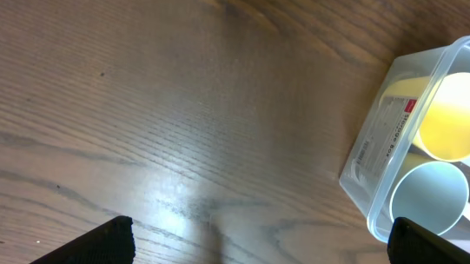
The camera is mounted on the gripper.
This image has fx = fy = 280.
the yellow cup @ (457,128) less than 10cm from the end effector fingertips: No.
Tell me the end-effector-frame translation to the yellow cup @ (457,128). 18.5cm right, 3.7cm down and 16.3cm forward.
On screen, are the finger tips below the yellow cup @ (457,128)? Yes.
